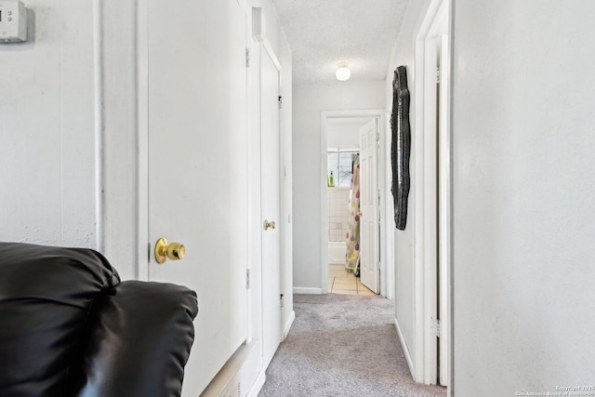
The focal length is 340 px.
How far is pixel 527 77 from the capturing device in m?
0.76

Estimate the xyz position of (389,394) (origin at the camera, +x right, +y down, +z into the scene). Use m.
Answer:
(0.53, 1.14, 1.95)

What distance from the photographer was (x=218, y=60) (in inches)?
53.8

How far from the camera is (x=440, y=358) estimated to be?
6.79 ft

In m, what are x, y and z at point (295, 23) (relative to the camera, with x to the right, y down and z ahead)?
(-0.02, -1.40, 2.70)

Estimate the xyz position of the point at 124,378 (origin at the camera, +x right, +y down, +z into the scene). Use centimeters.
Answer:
(-22, 23, 43)

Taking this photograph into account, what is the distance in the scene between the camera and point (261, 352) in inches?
80.4

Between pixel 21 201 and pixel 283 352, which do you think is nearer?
pixel 21 201

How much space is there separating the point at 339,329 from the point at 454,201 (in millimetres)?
2006

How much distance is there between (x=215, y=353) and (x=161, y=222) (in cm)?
63

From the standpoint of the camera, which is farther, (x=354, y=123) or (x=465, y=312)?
(x=354, y=123)

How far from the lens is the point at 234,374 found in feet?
4.42

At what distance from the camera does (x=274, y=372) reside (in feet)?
7.20

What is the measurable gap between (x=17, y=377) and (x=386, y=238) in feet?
12.6

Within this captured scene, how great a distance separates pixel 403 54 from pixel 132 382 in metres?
2.78

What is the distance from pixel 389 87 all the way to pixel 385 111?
42cm

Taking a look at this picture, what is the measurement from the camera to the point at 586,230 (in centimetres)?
57

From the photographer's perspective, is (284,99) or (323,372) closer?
(323,372)

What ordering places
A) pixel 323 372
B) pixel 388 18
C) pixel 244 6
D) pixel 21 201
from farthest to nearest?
1. pixel 388 18
2. pixel 323 372
3. pixel 244 6
4. pixel 21 201

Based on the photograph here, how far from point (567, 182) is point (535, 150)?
14 centimetres

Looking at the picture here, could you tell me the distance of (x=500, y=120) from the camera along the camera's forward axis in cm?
91

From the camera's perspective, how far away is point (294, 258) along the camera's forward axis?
4.11 metres

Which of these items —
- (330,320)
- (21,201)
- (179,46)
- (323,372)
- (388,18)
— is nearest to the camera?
(21,201)
